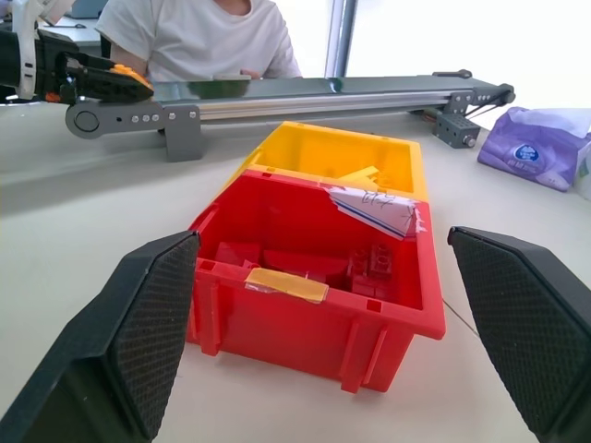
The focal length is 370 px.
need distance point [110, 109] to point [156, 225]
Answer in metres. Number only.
0.152
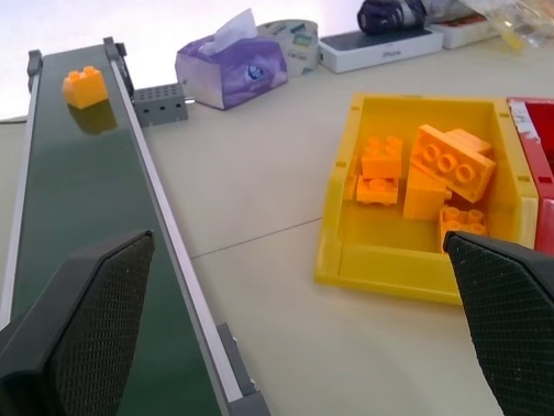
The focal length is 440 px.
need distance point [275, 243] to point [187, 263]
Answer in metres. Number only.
0.119
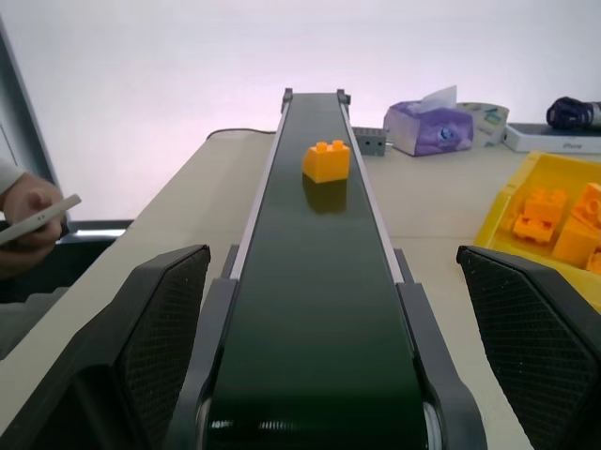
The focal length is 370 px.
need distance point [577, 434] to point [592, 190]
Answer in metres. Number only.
0.351
